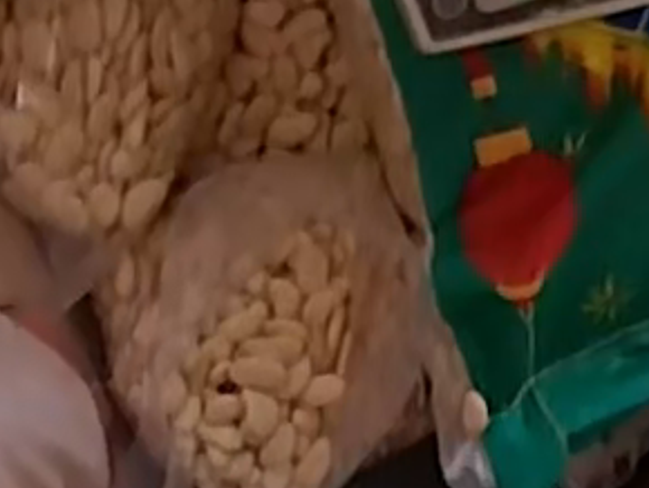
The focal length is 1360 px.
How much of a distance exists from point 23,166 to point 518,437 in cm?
23.9

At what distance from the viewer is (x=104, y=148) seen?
58.8 cm

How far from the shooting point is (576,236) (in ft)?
1.750

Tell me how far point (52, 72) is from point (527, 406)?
0.244 meters

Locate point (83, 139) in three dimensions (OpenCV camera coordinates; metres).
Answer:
(-0.102, -0.044, 0.585)

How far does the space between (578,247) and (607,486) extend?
0.191 m

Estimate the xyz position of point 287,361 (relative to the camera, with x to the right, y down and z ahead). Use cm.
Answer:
(-1.6, 5.2, 60.2)

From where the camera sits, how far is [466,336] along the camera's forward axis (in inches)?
22.19

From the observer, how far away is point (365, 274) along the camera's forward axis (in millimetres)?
607

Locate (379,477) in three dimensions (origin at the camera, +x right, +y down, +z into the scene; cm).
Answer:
(2.8, 11.8, 68.6)

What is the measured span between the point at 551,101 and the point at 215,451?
0.222 m

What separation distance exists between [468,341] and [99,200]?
6.75 inches

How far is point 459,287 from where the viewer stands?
21.79 inches

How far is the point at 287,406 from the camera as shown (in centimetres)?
60.9

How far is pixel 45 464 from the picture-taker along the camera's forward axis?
527mm

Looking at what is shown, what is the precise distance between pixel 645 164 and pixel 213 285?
194 mm

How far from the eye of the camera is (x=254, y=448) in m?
0.615

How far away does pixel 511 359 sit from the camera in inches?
22.15
